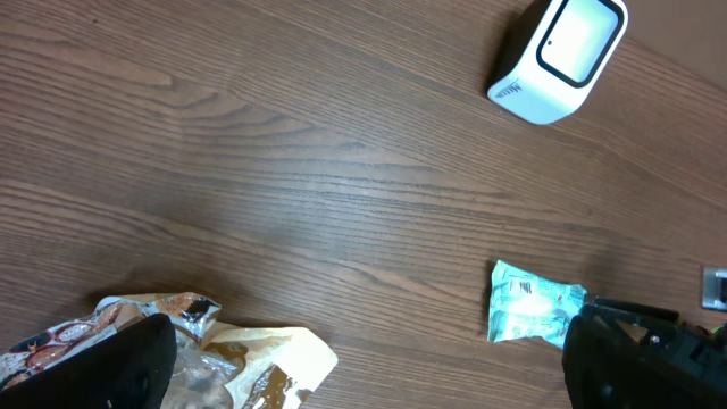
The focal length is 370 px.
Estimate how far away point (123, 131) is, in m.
0.317
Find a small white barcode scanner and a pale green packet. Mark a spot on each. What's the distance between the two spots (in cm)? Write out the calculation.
Small white barcode scanner: pixel (566, 33), depth: about 36.3 cm
Pale green packet: pixel (536, 305), depth: about 41.8 cm
Offset in the image plane: about 28.4 cm
Depth offset = 41.8 - 36.3 = 5.5 cm
Total distance = sqrt(offset in the image plane^2 + depth offset^2) = sqrt(28.4^2 + 5.5^2) = 28.9 cm
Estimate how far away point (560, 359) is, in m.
0.088
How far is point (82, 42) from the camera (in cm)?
30.9
